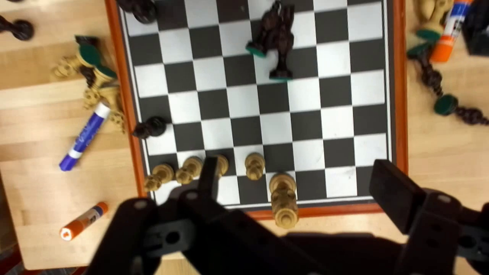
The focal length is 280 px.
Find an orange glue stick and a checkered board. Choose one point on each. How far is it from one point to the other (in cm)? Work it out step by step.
Orange glue stick: pixel (84, 220), depth ≈ 37.8 cm
Checkered board: pixel (399, 95), depth ≈ 35.7 cm
Gap in the image plane ≈ 44.6 cm
Depth gap = 37.8 − 35.7 = 2.1 cm
Straight-line distance = √(gap in the image plane² + depth gap²) = √(44.6² + 2.1²) = 44.6 cm
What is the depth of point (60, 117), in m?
0.412
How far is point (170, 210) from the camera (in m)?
0.112
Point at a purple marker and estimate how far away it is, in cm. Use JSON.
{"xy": [84, 135], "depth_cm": 39.7}
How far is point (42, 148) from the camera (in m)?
0.423
